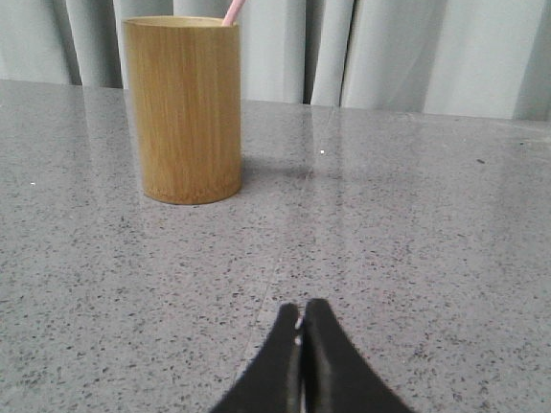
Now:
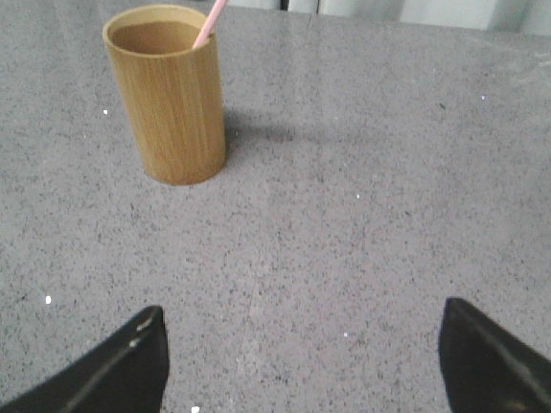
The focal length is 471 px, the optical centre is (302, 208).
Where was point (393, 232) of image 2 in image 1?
[445, 250]
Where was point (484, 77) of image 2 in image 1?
[520, 145]
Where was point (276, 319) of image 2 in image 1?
hidden
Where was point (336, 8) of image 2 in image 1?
[358, 104]
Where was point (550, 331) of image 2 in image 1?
out of view
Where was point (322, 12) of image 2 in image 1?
[344, 106]
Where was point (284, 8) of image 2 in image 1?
[306, 103]
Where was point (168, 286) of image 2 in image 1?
[150, 287]
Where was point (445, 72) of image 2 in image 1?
[476, 141]
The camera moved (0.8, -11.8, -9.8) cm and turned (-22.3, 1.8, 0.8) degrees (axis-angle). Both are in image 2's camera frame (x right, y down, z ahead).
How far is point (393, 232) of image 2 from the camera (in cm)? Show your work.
In image 1: (445, 250)
Lens distortion: small
Without the rotation = (445, 250) rotated by (22.3, -1.8, -0.8) degrees = (434, 61)
Disparity in y = 61 - 232 = -171 px
Pixels from centre = 61 - 208 = -147 px
Depth = (focal length * move down - pixels from centre * move ahead) / disparity = (471 * (-11.8) - (-147) * (-9.8)) / (-171) = (-5557.8 - 1440.6) / (-171) = -6998.4 / (-171) = 40.9 cm
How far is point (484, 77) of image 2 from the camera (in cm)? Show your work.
In image 1: (520, 145)
Lens distortion: small
Without the rotation = (520, 145) rotated by (22.3, -1.8, -0.8) degrees = (529, -64)
Disparity in y = -64 - 77 = -141 px
Pixels from centre = -64 - 208 = -272 px
Depth = (focal length * move down - pixels from centre * move ahead) / disparity = (471 * (-11.8) - (-272) * (-9.8)) / (-141) = (-5557.8 - 2665.6) / (-141) = -8223.4 / (-141) = 58.3 cm
